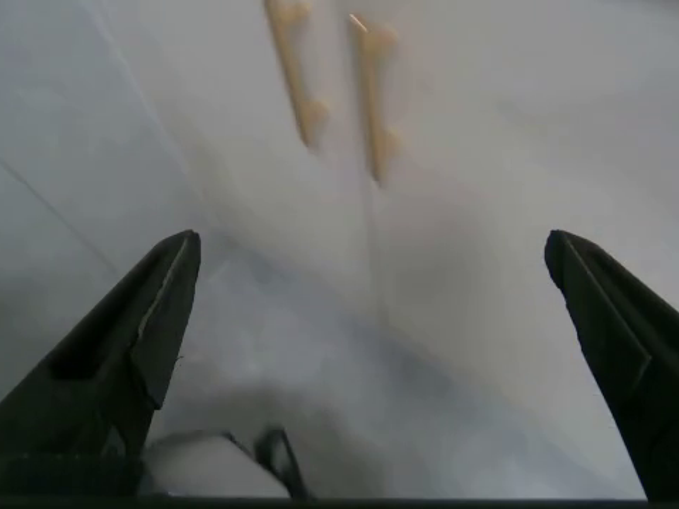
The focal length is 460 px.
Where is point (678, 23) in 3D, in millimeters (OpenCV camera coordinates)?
(170, -116, 229)

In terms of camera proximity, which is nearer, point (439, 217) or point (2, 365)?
point (439, 217)

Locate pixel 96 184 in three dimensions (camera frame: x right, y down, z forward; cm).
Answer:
(-39.6, -11.4, 75.4)

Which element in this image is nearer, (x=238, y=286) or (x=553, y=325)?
(x=553, y=325)

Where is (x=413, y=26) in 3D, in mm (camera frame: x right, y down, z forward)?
(53, -161, 325)

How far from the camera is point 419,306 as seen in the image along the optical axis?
68.8 centimetres

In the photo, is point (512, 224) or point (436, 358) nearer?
point (512, 224)

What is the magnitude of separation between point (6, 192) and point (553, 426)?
2.910 ft

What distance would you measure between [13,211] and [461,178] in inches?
24.99

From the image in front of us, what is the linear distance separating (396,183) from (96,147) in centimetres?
51.1

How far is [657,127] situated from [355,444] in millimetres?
688

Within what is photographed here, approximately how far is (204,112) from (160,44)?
100 mm

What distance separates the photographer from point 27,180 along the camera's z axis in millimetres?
661

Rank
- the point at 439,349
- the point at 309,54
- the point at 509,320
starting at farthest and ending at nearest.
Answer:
1. the point at 439,349
2. the point at 509,320
3. the point at 309,54

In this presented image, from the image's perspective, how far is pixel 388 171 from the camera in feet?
1.569

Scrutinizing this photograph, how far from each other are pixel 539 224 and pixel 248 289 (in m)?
0.708

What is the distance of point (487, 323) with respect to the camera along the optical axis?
59.7cm

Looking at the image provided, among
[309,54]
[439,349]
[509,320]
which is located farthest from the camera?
[439,349]

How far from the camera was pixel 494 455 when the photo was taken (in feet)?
2.466

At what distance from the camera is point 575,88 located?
0.941 feet

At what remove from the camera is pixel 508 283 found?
49.9cm

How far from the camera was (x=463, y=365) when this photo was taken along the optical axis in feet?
2.502

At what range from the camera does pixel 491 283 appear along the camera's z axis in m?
0.521
